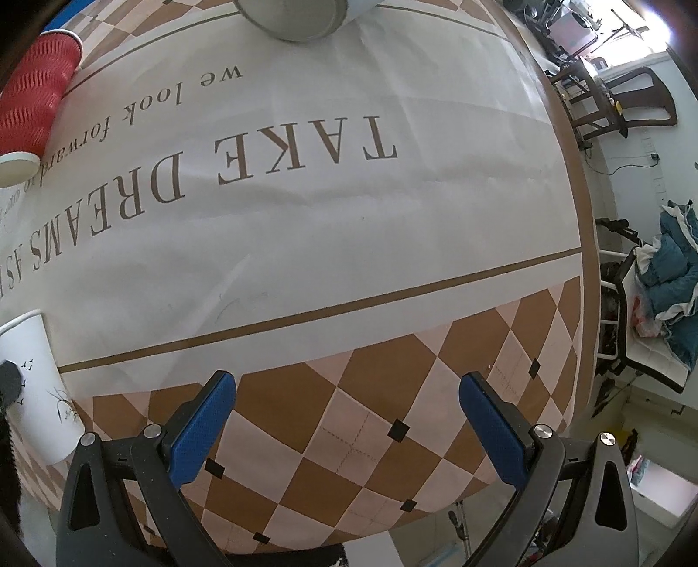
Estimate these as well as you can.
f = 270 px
The front-to-back separation from the spot at pixel <253, 259> back to the spot at pixel <337, 517> is 0.027 meters.
The camera sees the spot at pixel <262, 238> at a depth of 0.124 meters.
The distance from the spot at pixel <268, 151> to the spot at pixel <337, 517> is 0.243 meters.
The estimated distance from the spot at pixel <262, 238> to the spot at pixel <253, 259> is 0.011 meters.
Looking through the camera, the spot at pixel <268, 151> is about 0.119 meters away.
Of the spot at pixel <480, 424> and the spot at pixel <376, 182>, the more remote from the camera is the spot at pixel <376, 182>.
The spot at pixel <275, 106> has a depth from the camera of 0.116 meters.
